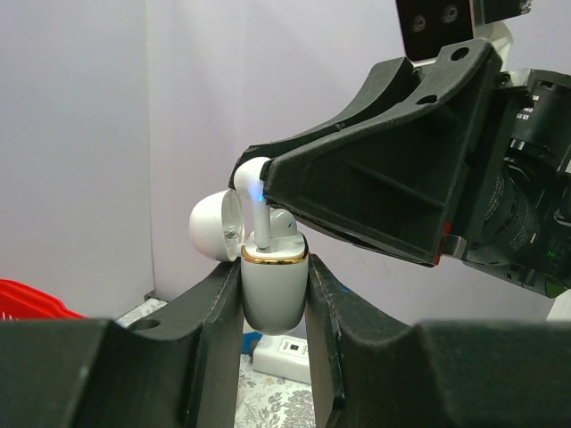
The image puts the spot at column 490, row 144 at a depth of 15.4 cm.
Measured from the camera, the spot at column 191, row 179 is 83.6 cm away.
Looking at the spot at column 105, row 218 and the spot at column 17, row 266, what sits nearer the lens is the spot at column 17, row 266.
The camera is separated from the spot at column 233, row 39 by 71.9 cm.
